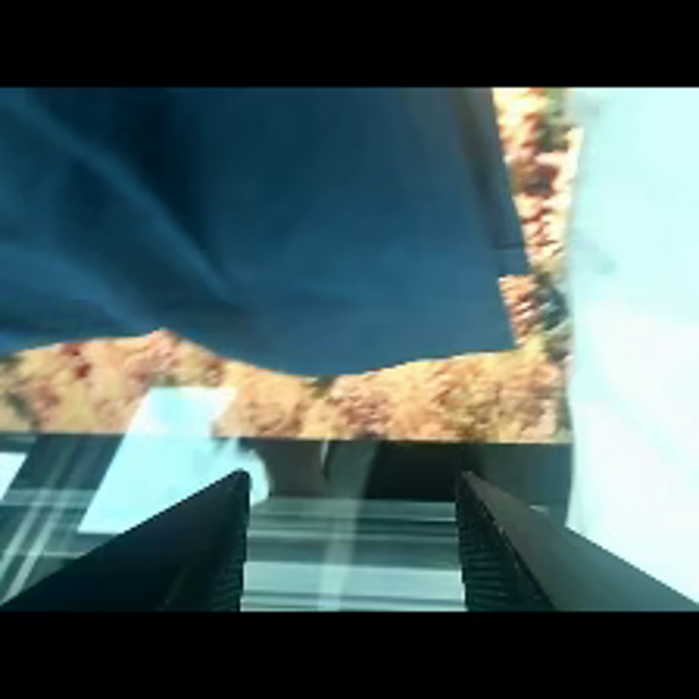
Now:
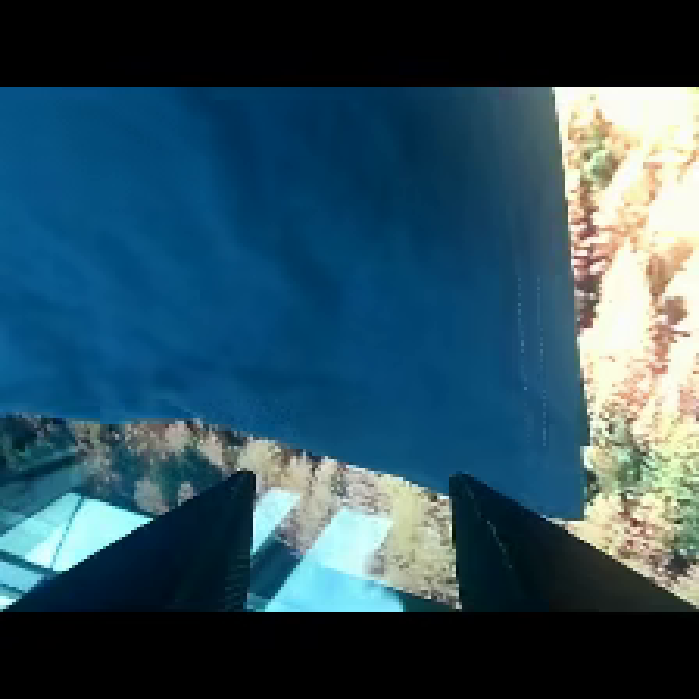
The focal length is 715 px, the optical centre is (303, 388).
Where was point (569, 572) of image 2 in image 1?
on the gripper
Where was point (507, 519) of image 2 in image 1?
on the gripper
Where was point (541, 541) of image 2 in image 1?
on the gripper
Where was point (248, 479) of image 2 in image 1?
on the gripper
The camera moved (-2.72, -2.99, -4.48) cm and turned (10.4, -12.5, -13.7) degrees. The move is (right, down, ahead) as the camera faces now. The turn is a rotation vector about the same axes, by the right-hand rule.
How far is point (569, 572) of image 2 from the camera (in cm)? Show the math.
Same point in image 1: it moves with the camera, so can't triangulate
Depth: about 11.0 cm
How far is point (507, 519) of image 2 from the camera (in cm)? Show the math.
Same point in image 1: it moves with the camera, so can't triangulate
Depth: about 13.4 cm
